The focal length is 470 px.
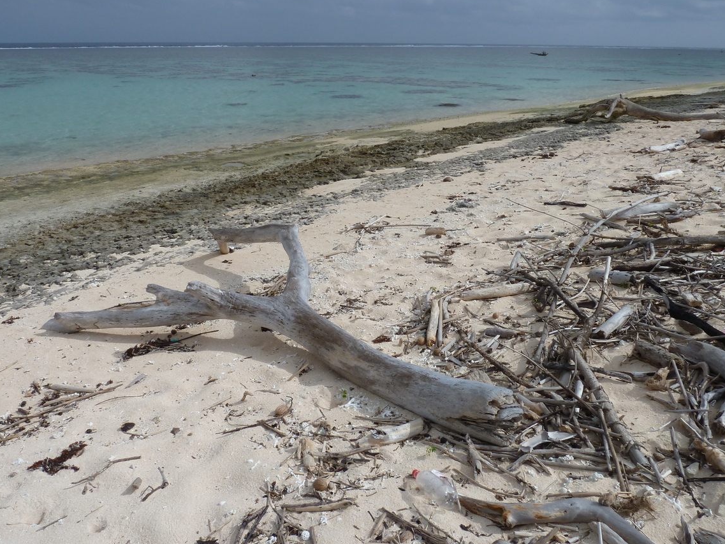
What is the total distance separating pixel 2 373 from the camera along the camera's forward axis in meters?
3.55

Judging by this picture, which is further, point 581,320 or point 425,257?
point 425,257

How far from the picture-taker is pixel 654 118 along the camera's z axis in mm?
11501

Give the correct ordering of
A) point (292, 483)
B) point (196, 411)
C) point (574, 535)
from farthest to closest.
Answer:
point (196, 411), point (292, 483), point (574, 535)

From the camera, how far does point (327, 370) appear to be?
10.7 feet

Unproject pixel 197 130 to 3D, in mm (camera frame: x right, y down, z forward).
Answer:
(-5449, -4694, 15589)

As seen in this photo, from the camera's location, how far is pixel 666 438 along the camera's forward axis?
93.2 inches

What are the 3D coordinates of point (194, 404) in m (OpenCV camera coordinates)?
(-1.06, 0.83, 2.97)

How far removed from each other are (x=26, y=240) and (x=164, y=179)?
3548 mm

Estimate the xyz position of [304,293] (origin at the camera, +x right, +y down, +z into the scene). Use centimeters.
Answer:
(-47, 18, 381)

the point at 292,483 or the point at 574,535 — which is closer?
the point at 574,535

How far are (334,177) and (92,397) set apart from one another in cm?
641

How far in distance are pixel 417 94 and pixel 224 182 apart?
61.5ft

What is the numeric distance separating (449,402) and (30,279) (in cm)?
510

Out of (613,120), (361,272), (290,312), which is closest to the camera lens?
(290,312)

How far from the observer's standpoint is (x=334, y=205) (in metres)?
7.08

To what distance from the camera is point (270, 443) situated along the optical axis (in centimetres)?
260

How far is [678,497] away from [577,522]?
490mm

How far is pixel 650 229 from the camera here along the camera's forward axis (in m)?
4.44

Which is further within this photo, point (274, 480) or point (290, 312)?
point (290, 312)

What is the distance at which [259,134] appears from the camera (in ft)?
49.3

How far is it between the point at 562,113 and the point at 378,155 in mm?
8425

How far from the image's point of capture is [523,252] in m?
4.57
